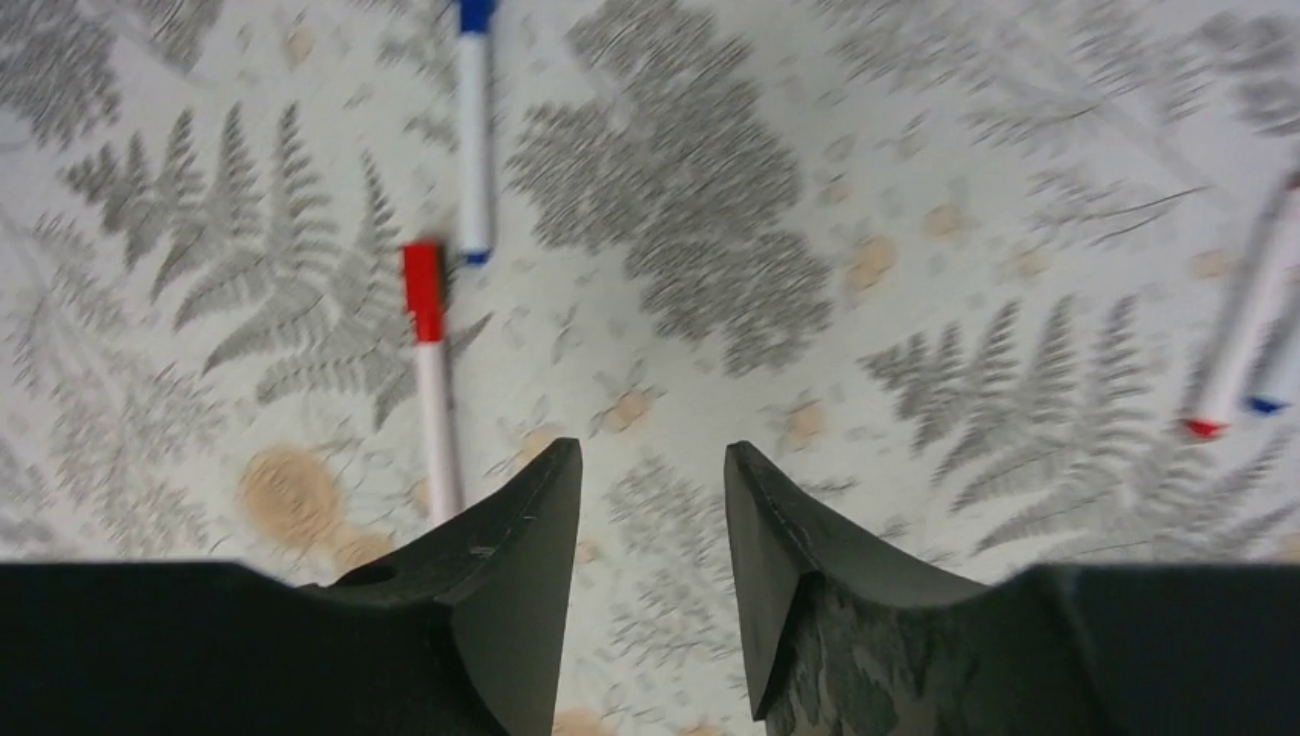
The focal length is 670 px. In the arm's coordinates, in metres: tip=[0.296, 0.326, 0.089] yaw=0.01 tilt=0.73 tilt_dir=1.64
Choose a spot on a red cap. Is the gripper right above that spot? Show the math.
Red cap: at (422, 249)
Spot straight below the gripper: (669, 392)
Offset right in the image ≈ -0.080 m
Offset up in the image ≈ 0.049 m
Image right, in the arm's axes = (cos(yaw), sin(yaw)) = (cos(0.01), sin(0.01)) = (1.000, 0.010)
Image up, in the arm's axes = (-sin(yaw), cos(yaw)) = (-0.010, 1.000)
Move = offset right × image right + offset up × image up = -0.080 × (1.000, 0.010) + 0.049 × (-0.010, 1.000) = (-0.080, 0.048) m
Goal = tip + move = (0.296, 0.326) + (-0.080, 0.048) = (0.216, 0.374) m
Length of the move = √((-0.080)² + 0.048²) = 0.093 m
Lined up (within 0.02 m)? 0.093 ≥ 0.02, so no
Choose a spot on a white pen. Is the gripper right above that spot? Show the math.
White pen: at (480, 154)
Spot straight below the gripper: (669, 392)
Offset right in the image ≈ -0.061 m
Offset up in the image ≈ 0.080 m
Image right, in the arm's axes = (cos(yaw), sin(yaw)) = (cos(0.01), sin(0.01)) = (1.000, 0.010)
Image up, in the arm's axes = (-sin(yaw), cos(yaw)) = (-0.010, 1.000)
Move = offset right × image right + offset up × image up = -0.061 × (1.000, 0.010) + 0.080 × (-0.010, 1.000) = (-0.062, 0.079) m
Goal = tip + move = (0.296, 0.326) + (-0.062, 0.079) = (0.234, 0.405) m
Length of the move = √((-0.062)² + 0.079²) = 0.100 m
Lined up (within 0.02 m)? 0.100 ≥ 0.02, so no
